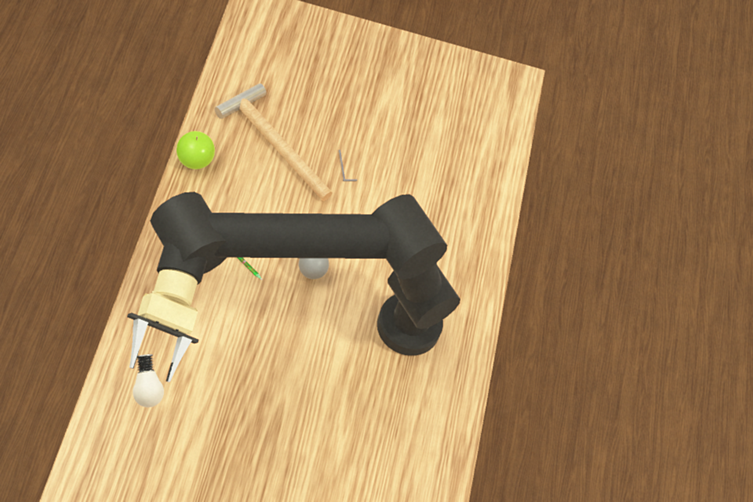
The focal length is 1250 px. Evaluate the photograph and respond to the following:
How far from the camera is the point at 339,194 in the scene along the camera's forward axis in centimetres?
245.2

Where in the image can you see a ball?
[314, 267]

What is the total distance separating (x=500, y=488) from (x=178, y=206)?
1429 millimetres

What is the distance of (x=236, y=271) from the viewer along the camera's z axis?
232.2cm

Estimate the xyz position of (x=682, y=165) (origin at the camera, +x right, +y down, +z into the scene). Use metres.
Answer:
(0.895, -0.252, 3.672)

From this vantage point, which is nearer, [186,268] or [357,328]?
[186,268]

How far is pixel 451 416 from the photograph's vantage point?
2.25 m

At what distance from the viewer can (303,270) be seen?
7.572 ft

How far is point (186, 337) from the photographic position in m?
1.90

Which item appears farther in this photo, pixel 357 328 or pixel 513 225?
pixel 513 225

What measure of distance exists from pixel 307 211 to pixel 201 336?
13.47 inches

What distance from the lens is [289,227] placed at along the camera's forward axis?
1.92 m

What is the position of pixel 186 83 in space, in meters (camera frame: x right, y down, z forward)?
(-0.532, -0.468, 3.505)

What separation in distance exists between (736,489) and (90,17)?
2171 mm

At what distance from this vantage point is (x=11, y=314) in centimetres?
304.7

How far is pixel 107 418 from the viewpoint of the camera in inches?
83.79

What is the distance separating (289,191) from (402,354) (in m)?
0.40

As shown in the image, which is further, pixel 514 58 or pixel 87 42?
pixel 514 58
